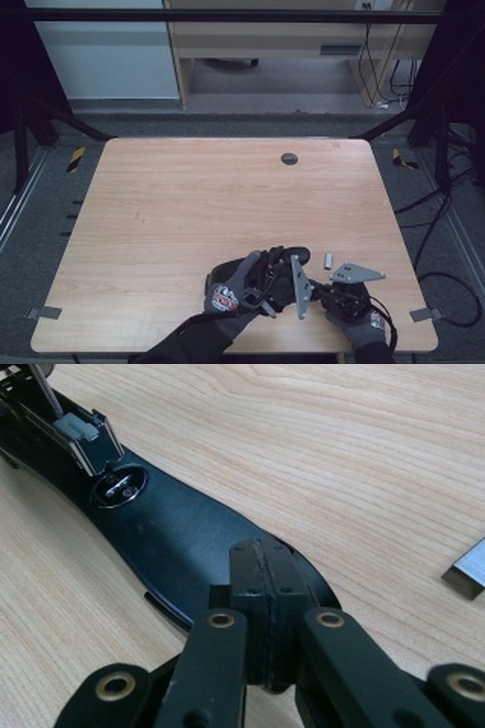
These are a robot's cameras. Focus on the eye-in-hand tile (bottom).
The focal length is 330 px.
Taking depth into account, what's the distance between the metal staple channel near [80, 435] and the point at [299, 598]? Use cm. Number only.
10.7
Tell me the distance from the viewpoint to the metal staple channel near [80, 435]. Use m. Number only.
0.124
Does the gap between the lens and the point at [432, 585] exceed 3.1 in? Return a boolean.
true
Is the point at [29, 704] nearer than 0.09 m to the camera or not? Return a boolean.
false
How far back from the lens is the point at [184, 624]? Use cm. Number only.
11.0
